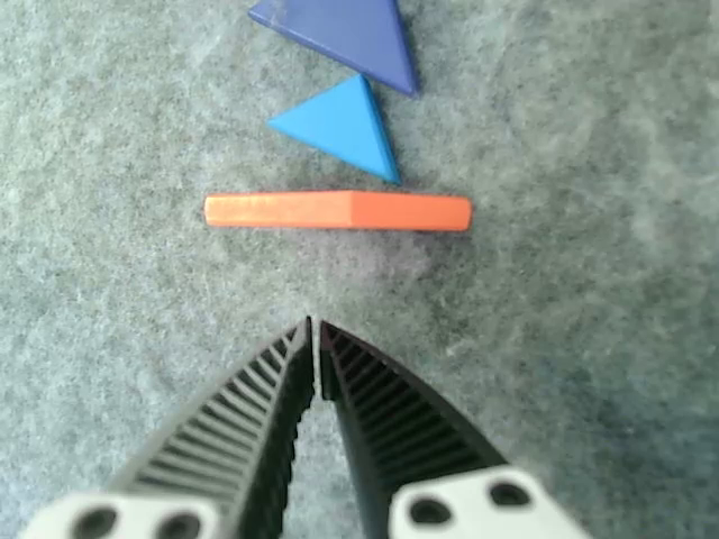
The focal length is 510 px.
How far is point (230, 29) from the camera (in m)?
0.19
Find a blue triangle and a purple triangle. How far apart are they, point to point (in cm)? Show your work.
Blue triangle: at (343, 125), depth ≈ 16.5 cm
Purple triangle: at (338, 27), depth ≈ 16.6 cm
Difference across the image ≈ 3.2 cm
Depth difference = 16.6 - 16.5 = 0.1 cm
Total distance = √(difference across the image² + depth difference²) = √(3.2² + 0.1²) = 3.2 cm
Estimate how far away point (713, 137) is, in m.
0.14
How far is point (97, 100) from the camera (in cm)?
21.5
